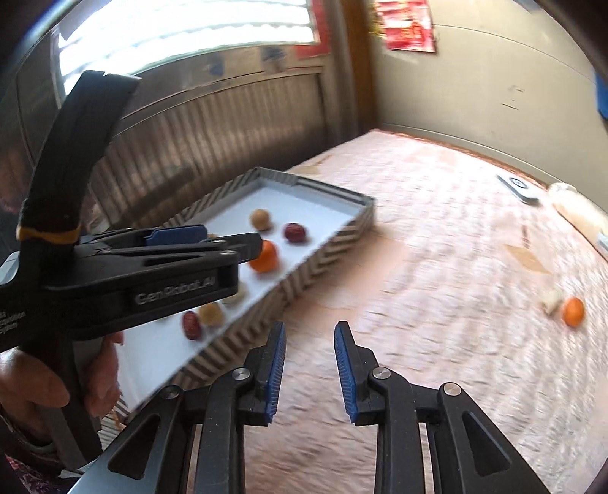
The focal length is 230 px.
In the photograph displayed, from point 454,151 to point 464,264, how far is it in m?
0.40

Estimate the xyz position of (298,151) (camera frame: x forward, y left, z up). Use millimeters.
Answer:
(577, 20, 319)

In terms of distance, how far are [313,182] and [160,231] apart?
0.21 m

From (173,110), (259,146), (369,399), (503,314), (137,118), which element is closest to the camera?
(369,399)

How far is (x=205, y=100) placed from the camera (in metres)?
0.33

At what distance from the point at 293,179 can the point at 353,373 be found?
0.964 feet

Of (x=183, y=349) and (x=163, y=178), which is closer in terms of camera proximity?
(x=183, y=349)

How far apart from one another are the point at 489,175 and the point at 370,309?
412 millimetres

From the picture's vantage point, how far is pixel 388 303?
19.3 centimetres

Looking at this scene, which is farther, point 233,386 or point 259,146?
point 259,146

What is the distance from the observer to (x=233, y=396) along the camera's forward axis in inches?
2.54

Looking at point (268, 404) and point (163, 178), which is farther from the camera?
point (163, 178)

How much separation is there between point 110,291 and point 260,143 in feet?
1.72

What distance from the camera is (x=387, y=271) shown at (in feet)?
0.71

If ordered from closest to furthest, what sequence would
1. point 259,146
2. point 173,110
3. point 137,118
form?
1. point 137,118
2. point 173,110
3. point 259,146

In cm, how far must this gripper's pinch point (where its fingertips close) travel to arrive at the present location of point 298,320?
6.8

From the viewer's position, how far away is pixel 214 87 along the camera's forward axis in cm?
32.3

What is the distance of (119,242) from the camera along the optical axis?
11.6 centimetres

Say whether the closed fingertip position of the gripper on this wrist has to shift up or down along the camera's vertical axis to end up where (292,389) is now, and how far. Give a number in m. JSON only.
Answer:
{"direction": "down", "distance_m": 0.051}

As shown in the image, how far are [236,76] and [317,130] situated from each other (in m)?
0.30

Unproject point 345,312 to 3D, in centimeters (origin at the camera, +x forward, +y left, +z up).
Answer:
(19.4, -3.4, -3.6)

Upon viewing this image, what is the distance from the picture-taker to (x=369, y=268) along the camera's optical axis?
22.3 cm

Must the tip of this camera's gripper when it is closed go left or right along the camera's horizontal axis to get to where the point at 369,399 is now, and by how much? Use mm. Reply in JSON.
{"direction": "right", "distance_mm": 20}

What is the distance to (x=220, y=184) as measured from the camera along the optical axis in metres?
0.45

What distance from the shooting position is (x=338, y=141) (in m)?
0.67

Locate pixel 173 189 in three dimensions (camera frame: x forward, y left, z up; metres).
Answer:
(0.376, 0.251, 0.154)

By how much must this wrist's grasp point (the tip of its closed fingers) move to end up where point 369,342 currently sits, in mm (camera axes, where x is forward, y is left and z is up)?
(43, -49, -21)
